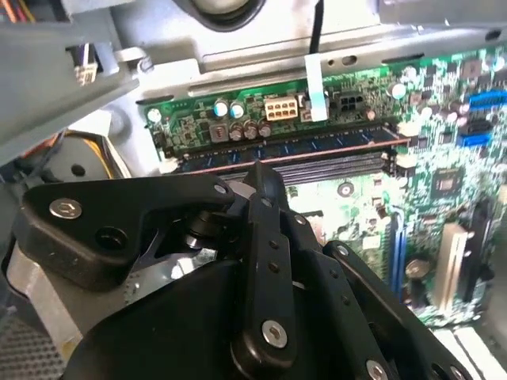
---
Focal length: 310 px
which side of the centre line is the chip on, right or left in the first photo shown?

right

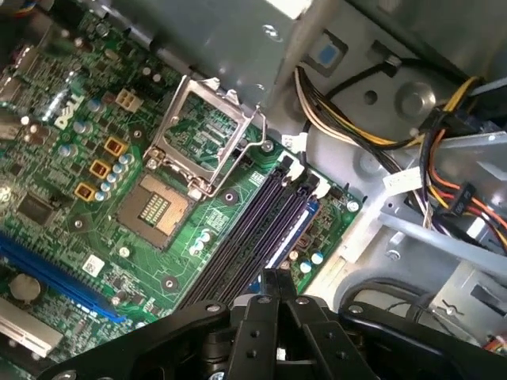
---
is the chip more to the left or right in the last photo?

left

